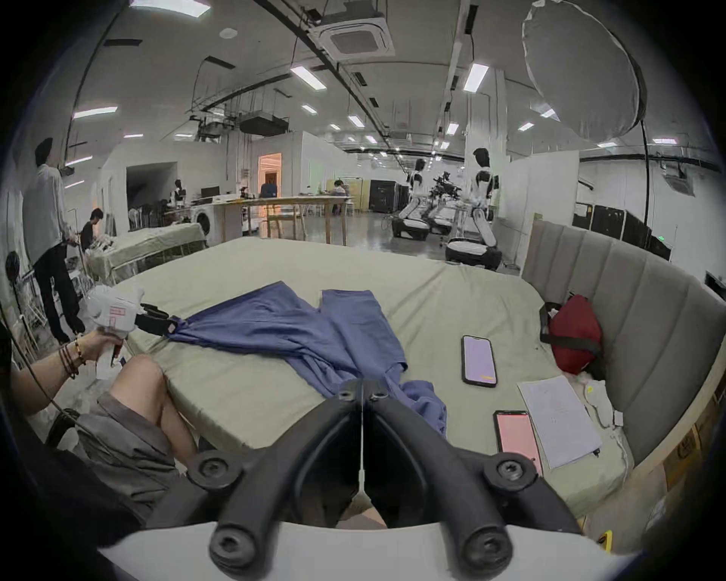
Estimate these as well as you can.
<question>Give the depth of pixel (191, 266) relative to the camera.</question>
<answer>Approx. 34.9 in</answer>
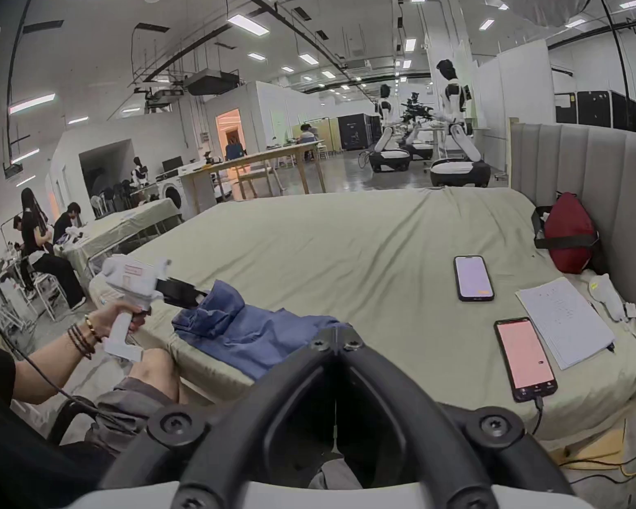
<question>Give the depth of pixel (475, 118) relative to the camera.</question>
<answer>Approx. 95.5 in</answer>
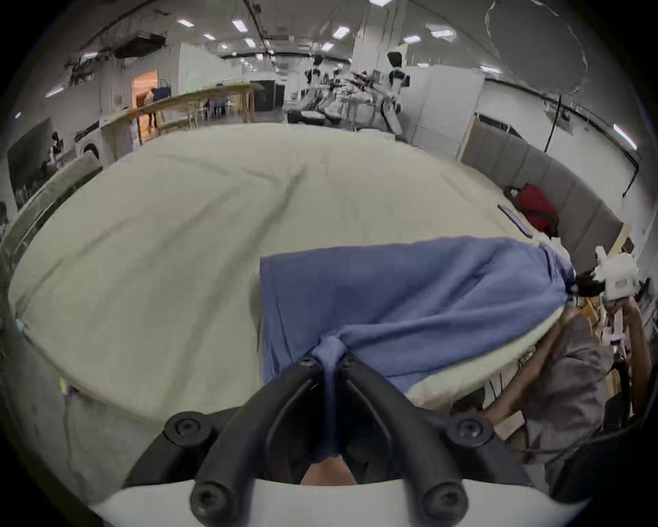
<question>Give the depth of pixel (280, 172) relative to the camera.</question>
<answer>Approx. 11.7 in</answer>
